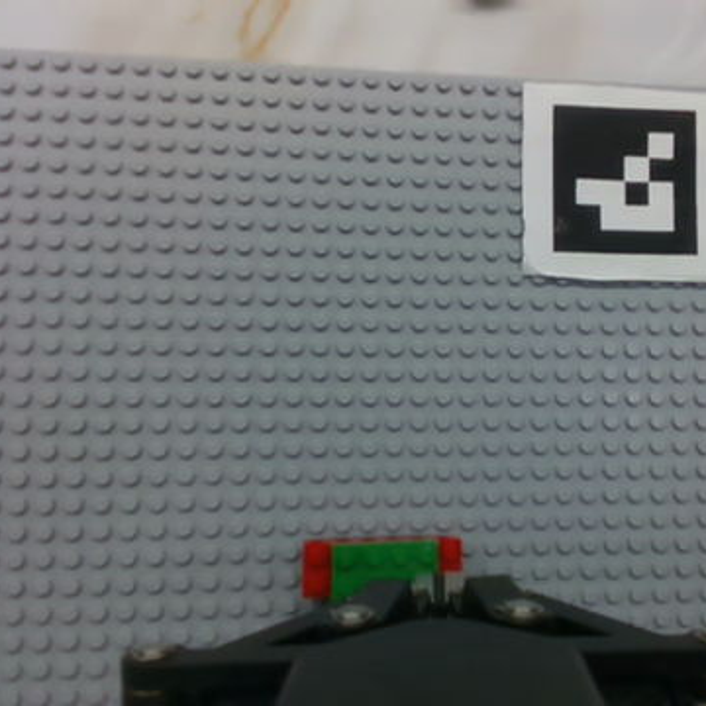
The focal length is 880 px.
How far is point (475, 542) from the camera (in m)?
0.283
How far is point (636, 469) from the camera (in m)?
0.293
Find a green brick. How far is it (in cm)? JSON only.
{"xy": [365, 561], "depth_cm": 26.4}
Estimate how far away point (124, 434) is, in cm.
27.0
